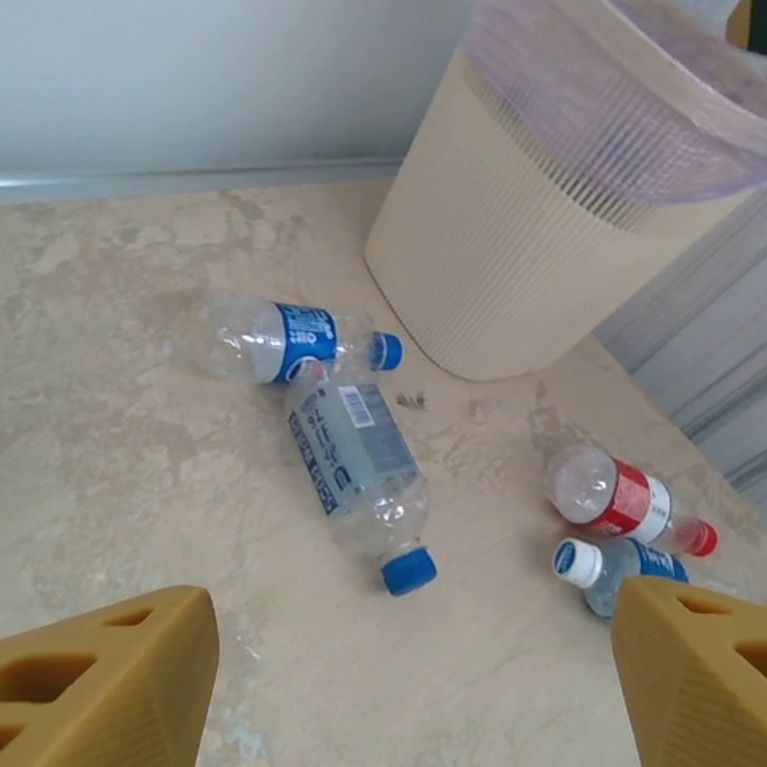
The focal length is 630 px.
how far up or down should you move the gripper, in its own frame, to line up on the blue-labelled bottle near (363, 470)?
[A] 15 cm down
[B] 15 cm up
[A] 15 cm down

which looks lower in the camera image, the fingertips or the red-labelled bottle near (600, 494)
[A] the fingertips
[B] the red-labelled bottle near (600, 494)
[A] the fingertips

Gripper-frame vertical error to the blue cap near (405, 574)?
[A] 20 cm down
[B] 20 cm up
[A] 20 cm down

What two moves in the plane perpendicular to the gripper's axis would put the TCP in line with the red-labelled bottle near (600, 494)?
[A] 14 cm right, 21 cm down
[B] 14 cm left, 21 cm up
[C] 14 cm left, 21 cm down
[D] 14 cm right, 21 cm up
[A] 14 cm right, 21 cm down

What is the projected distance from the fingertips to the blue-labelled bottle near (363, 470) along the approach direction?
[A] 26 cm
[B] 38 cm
[A] 26 cm

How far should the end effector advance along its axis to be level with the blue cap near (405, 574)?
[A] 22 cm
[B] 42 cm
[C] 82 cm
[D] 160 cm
[A] 22 cm

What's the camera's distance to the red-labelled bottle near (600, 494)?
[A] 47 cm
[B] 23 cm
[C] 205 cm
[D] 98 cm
[A] 47 cm

